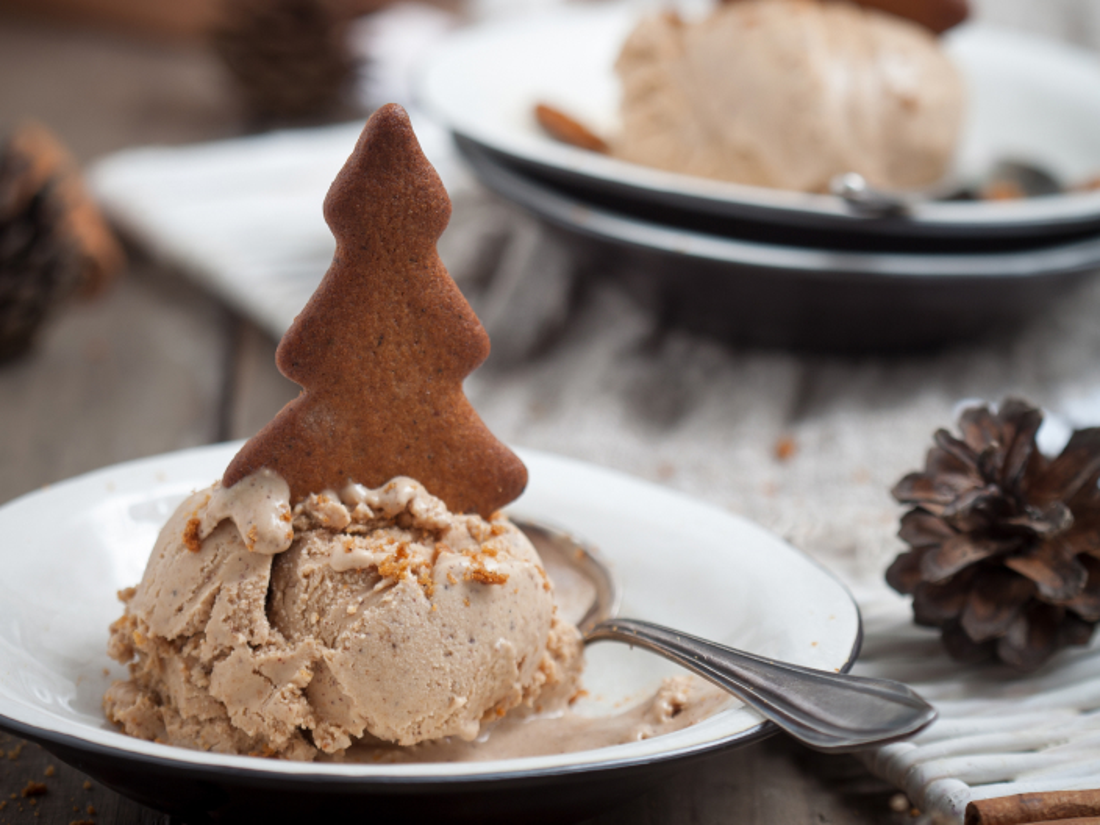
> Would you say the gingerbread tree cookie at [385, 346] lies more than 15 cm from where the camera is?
Yep.
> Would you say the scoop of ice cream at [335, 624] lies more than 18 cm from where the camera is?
Yep.
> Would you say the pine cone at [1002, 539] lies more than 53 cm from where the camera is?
Nope.
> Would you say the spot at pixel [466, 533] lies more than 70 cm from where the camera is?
Nope.
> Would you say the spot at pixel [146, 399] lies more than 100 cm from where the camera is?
Nope.
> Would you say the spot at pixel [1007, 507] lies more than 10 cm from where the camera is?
Yep.
